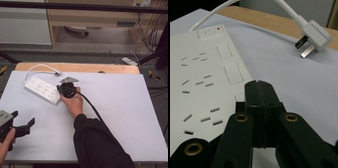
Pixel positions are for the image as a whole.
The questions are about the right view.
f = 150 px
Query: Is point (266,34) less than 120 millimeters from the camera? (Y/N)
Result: N
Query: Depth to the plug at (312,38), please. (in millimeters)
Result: Roughly 186 millimeters.
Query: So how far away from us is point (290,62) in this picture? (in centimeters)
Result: Point (290,62) sits about 20.3 centimeters away.
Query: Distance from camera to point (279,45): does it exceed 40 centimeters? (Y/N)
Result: N
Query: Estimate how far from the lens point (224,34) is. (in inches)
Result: It's roughly 8.4 inches from the lens.
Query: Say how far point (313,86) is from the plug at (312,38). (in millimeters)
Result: Somewhere around 59 millimeters.
